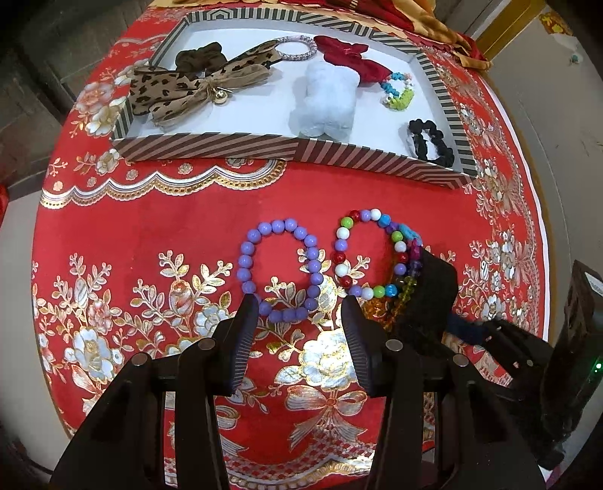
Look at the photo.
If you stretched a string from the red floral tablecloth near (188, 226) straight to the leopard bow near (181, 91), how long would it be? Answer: Around 118 mm.
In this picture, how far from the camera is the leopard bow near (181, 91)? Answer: Around 145 mm.
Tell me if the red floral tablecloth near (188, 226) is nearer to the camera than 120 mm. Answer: No.
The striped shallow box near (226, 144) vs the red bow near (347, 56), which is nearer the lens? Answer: The striped shallow box.
